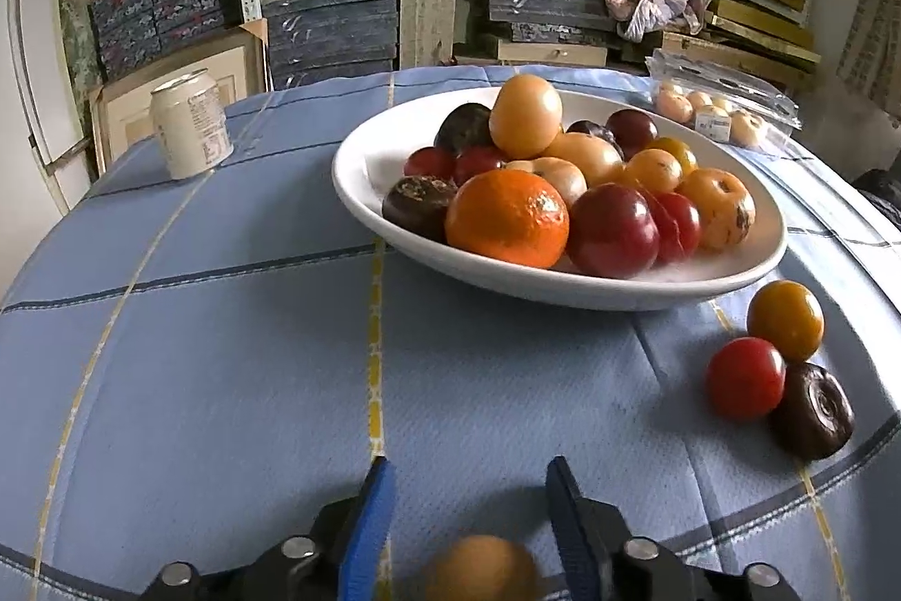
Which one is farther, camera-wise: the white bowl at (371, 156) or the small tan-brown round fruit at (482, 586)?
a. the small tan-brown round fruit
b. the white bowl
b.
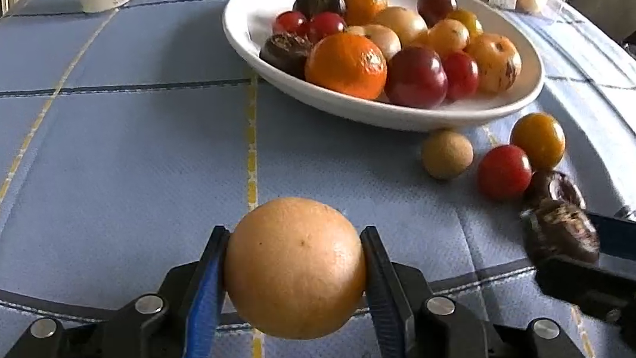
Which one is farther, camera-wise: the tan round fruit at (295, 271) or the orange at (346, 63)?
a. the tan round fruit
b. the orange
b.
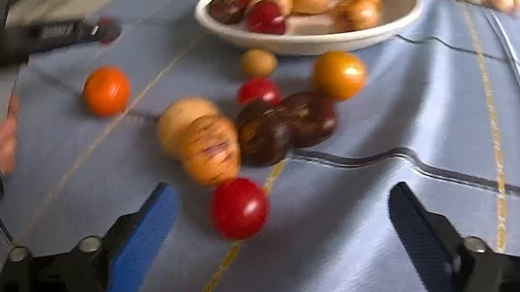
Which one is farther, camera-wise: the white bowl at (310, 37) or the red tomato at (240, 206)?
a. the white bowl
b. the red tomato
a.
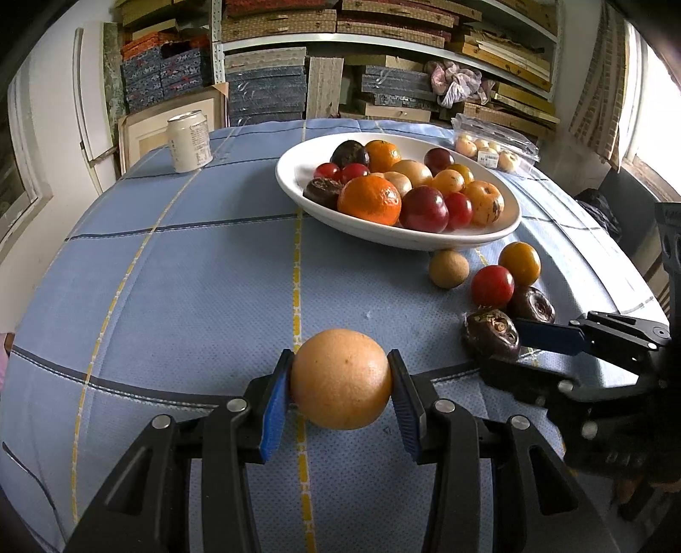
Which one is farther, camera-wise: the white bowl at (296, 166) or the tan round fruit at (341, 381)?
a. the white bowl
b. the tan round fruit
a.
